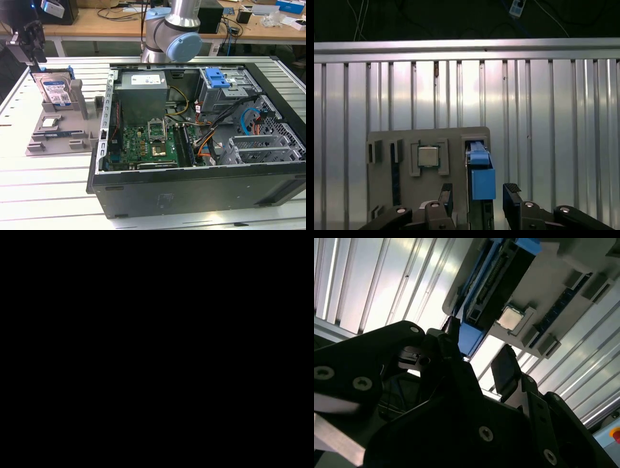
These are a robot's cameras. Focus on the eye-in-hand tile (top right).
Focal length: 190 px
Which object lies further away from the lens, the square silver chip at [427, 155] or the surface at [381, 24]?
surface at [381, 24]
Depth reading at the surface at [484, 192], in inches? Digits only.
6.5
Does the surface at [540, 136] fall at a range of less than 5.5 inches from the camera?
No
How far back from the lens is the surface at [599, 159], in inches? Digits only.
12.8
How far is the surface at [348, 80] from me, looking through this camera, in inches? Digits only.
13.0
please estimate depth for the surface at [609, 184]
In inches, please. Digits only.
12.7
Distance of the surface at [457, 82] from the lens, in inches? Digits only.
13.0
